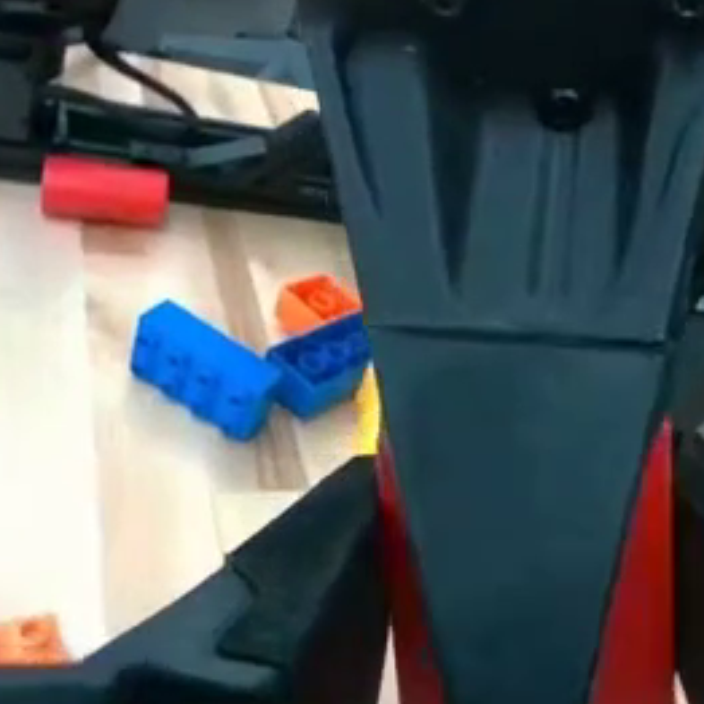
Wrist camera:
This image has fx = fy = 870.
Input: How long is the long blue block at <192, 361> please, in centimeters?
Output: 6.8 cm.
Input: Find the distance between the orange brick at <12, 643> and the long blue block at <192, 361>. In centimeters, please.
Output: 14.5 cm.
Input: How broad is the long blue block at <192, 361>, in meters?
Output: 0.034 m.
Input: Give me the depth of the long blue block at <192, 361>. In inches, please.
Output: 14.8 in.
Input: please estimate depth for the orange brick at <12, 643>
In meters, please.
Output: 0.259 m.
